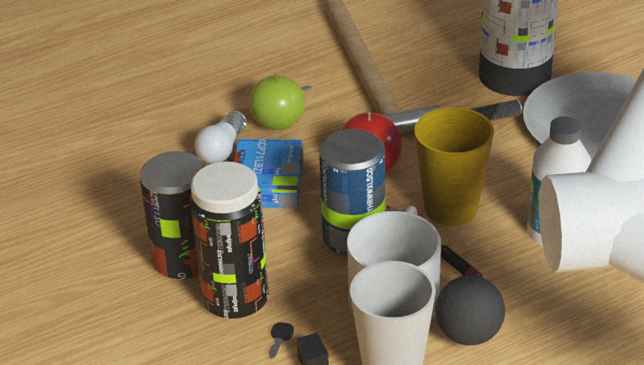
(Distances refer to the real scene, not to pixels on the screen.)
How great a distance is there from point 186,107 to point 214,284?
37.1 centimetres

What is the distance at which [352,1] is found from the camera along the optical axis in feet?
5.81

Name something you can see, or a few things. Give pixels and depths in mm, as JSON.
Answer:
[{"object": "bulb", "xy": [219, 138], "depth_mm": 1479}, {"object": "box", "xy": [274, 169], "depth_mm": 1450}]

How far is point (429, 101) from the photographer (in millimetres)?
1587

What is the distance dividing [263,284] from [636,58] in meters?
0.62

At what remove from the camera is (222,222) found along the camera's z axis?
1.22 m

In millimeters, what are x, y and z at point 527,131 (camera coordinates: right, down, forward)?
(238, -59, 1536)

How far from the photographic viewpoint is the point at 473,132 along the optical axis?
1.40 m

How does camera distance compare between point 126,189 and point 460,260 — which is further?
point 126,189

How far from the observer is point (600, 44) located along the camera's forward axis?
167.2 centimetres

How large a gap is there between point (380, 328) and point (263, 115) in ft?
1.42

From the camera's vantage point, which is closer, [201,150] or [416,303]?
[416,303]

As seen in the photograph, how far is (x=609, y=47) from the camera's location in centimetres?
166.6

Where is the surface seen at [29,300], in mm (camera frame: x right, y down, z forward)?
(-296, 120, 1339)

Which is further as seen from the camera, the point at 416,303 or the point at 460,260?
the point at 460,260

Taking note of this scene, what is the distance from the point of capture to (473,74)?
1628mm

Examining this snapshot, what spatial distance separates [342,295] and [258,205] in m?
0.15

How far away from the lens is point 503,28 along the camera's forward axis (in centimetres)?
153.8
